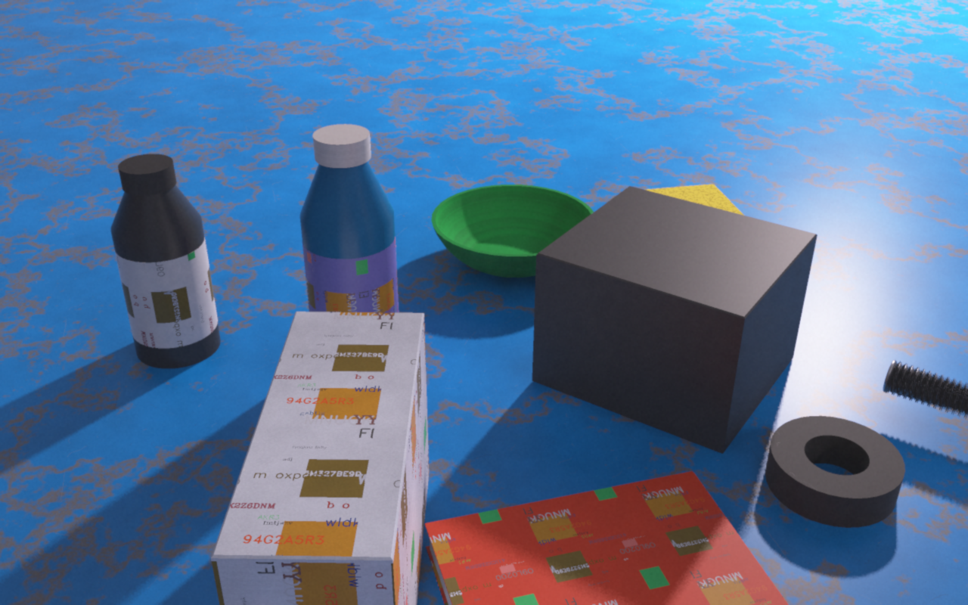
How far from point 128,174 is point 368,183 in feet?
0.450

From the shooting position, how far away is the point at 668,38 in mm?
1230

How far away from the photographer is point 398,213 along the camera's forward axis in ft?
2.593

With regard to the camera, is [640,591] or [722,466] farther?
[722,466]

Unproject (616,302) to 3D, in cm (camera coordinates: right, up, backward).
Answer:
(7.1, 0.0, -53.0)

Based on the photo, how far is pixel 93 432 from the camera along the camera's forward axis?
54.7 cm

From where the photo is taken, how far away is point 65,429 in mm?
549

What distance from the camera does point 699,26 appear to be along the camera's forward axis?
50.36 inches

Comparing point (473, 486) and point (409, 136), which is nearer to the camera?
point (473, 486)

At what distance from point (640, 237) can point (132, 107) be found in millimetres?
647

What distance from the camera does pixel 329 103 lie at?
1.017 m

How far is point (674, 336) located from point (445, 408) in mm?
138

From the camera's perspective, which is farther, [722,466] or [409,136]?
[409,136]

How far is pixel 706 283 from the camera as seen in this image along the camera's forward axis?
518mm

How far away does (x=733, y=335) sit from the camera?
496 mm

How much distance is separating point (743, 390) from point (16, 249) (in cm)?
53.6

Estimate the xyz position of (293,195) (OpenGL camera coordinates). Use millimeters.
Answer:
(-158, 89, -820)
